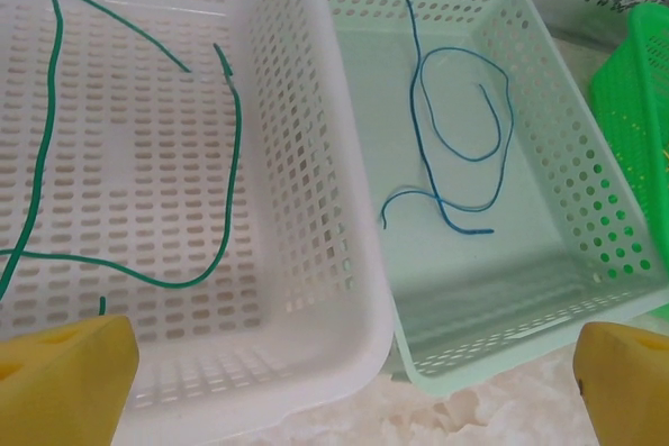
The sideways correction needed to align the end effector with the white basket seen at (286, 330) is 4.5 cm left.
The white basket seen at (286, 330) lies ahead of the gripper tips, along the gripper axis, by 14.5 cm.
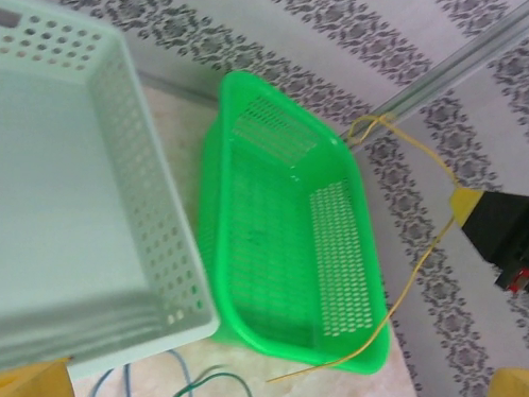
The sideways correction needed to align the end effector with the white basket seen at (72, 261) is 19.1 cm left.
The white basket lies ahead of the gripper tips, along the gripper axis, by 26.2 cm.
